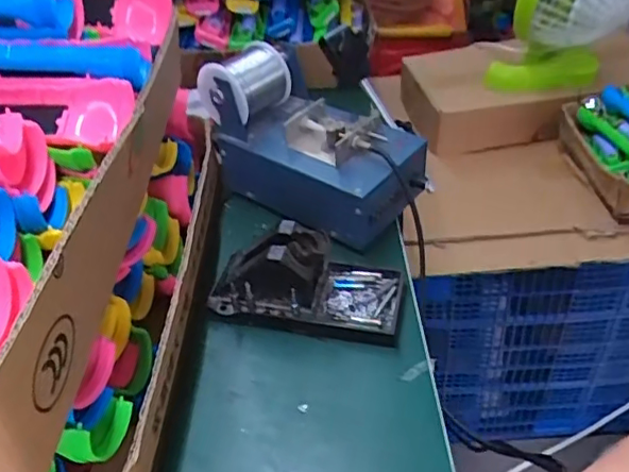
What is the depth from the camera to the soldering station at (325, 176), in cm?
58.3
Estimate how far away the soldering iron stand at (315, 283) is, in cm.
49.6
